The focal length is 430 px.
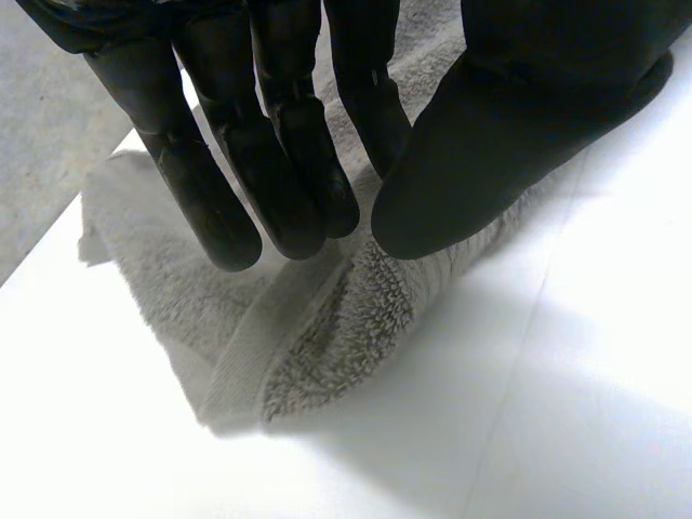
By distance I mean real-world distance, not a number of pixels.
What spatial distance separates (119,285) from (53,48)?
0.357m

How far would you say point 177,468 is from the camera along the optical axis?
0.171 meters

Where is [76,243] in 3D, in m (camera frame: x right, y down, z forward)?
(-0.262, -0.019, 0.407)

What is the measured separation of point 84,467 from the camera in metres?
0.204

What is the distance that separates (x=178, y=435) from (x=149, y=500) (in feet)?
0.084

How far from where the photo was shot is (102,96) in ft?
1.690

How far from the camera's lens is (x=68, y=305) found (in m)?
0.328

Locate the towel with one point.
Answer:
(314, 323)

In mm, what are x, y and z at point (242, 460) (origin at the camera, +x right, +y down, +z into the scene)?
(-39, 73, 157)

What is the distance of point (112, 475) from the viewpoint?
19.0 cm

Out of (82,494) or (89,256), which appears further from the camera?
(89,256)

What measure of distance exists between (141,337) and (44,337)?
0.452 ft

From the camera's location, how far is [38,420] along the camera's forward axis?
9.97 inches

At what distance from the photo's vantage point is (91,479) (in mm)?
196

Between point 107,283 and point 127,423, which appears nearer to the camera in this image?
point 127,423

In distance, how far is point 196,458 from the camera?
0.169 m

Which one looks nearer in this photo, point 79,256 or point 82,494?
point 82,494

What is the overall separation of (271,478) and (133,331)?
14.7 cm
